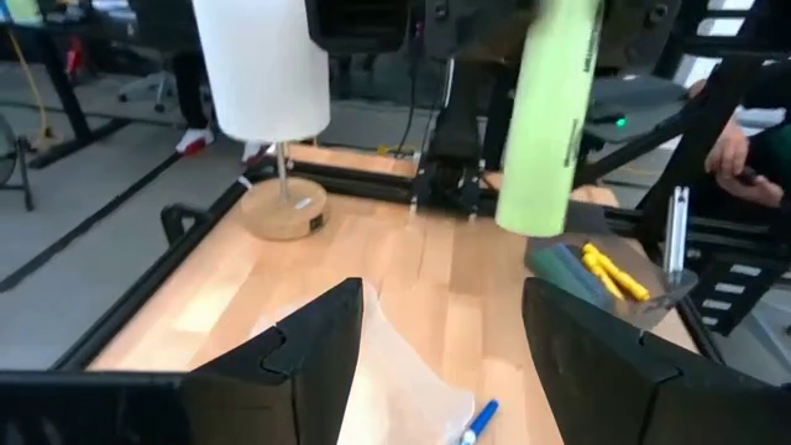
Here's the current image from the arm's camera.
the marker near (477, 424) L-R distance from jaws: 2.8 inches to the right
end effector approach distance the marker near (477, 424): 8.6 inches
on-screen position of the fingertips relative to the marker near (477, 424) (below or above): above
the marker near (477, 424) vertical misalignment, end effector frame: 10.8 inches down
